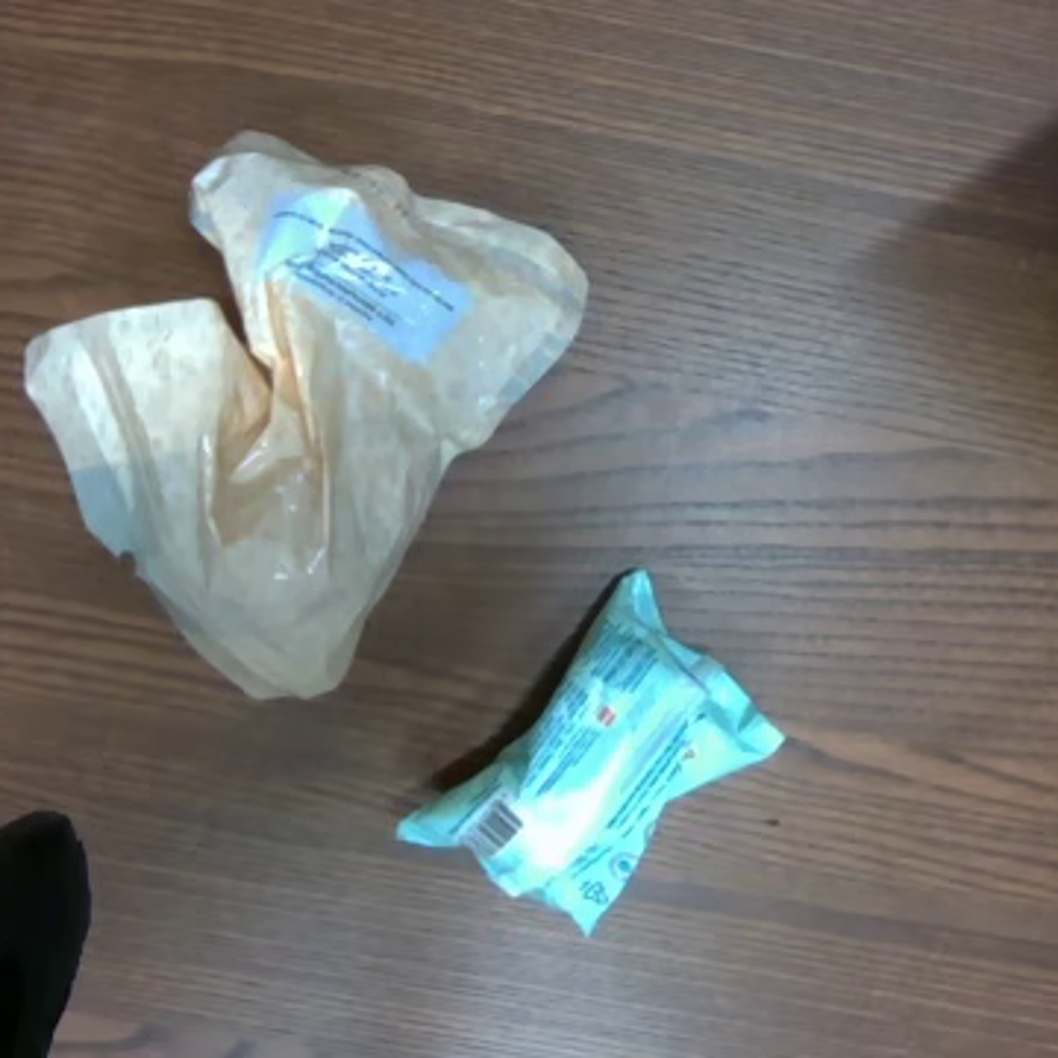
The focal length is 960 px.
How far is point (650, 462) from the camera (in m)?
0.373
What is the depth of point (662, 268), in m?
0.369
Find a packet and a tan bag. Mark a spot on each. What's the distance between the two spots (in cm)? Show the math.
Packet: at (648, 730), depth ≈ 34.2 cm
Tan bag: at (257, 456), depth ≈ 30.5 cm
Offset across the image ≈ 15.9 cm
Depth offset = 34.2 − 30.5 = 3.7 cm
Distance = √(offset across the image² + depth offset²) = √(15.9² + 3.7²) = 16.3 cm
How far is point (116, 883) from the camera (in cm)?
37.2
